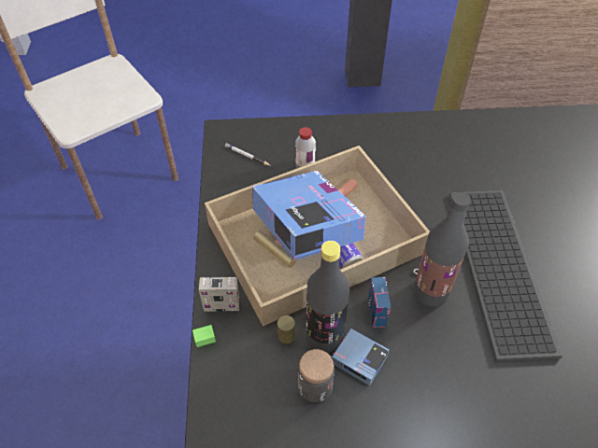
At what distance from the camera does pixel 159,236 appear? Answer in feet.
Answer: 8.3 ft
Which is at a greater distance from the camera, the jar at 316,375 or the box at 307,214?
Answer: the box
distance from camera to pixel 550,278? Answer in feet.
Answer: 4.2 ft
